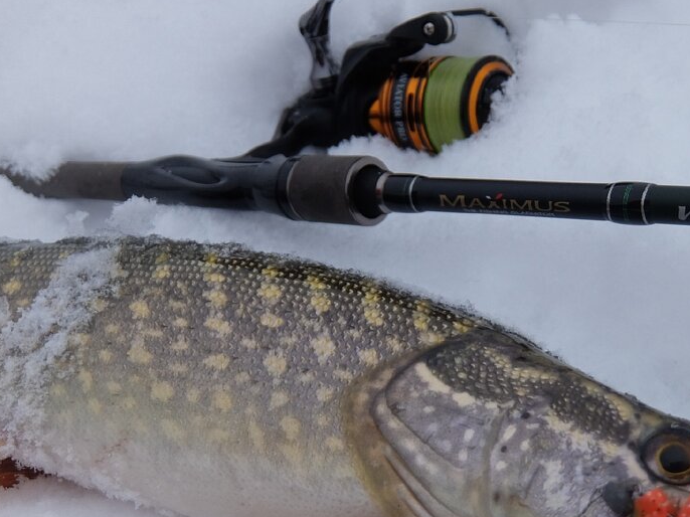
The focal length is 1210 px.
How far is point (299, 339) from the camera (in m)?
0.37
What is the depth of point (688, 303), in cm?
41.5
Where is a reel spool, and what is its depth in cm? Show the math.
Pixel: (437, 100)
Edge pixels: (370, 126), (512, 69)
Apparent size = sqrt((512 - 370)^2 + (126 - 69)^2) = 153 px
Physical size: about 6.0 cm
Distance from the camera = focal length * physical size / apparent size = 1210 * 6.0 / 153 = 47.5 cm
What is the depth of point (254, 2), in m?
0.54
